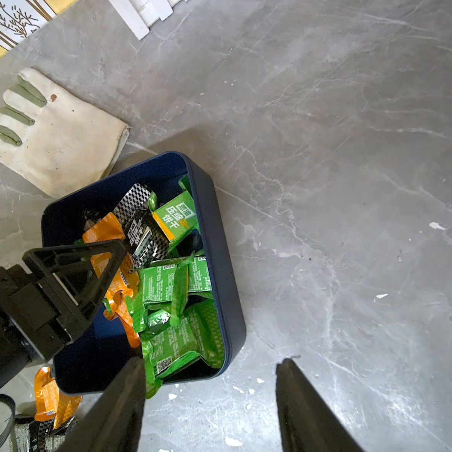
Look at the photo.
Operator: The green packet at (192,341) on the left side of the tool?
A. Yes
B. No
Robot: A.
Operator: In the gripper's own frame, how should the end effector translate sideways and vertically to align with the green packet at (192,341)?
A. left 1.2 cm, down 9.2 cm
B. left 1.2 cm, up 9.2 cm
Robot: A.
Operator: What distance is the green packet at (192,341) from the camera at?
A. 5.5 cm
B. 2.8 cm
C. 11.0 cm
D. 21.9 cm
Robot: D.
